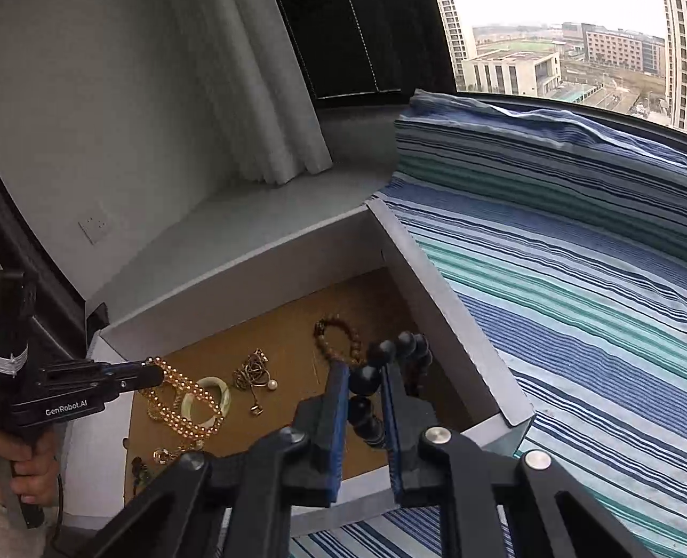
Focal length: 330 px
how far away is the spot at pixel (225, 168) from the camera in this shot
Looks like 37.5 inches.

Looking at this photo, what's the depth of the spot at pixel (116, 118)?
That's 26.3 inches.

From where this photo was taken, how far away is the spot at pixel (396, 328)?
Roughly 14.3 inches from the viewpoint.

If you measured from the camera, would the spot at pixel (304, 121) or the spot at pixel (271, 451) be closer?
The spot at pixel (271, 451) is closer to the camera.

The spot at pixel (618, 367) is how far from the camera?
Around 9.2 inches.

